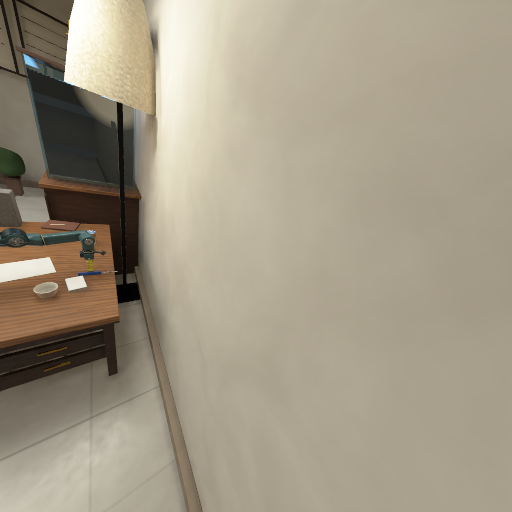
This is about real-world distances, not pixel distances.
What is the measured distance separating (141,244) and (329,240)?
248.4cm

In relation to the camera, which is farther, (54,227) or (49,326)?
(54,227)

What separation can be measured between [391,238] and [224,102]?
2.196 ft

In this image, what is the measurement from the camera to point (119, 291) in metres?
2.178

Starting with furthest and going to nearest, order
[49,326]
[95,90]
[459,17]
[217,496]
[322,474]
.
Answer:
[95,90], [49,326], [217,496], [322,474], [459,17]

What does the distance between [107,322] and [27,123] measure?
4.506 m

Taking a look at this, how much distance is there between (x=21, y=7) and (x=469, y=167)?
5.386m

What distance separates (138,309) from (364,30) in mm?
2569

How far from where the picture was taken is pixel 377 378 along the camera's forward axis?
301mm

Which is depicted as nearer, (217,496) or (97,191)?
(217,496)

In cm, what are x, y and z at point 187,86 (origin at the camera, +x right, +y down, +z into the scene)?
(-31.9, -78.9, 84.0)

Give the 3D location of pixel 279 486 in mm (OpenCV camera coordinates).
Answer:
(66, 652, 510)

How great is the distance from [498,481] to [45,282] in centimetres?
194.6

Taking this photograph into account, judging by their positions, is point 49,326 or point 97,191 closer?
point 49,326

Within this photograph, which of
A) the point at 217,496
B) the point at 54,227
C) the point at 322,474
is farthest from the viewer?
the point at 54,227

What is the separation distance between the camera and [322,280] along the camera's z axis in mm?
367

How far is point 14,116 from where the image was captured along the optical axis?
3010mm

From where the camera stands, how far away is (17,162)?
9.591 feet

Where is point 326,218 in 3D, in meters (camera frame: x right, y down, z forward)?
(0.138, -0.073, 0.353)

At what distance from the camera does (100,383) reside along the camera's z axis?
4.771ft

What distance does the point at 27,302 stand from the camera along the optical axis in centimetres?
105.9

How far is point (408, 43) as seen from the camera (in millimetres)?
246

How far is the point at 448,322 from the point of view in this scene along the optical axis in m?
0.233
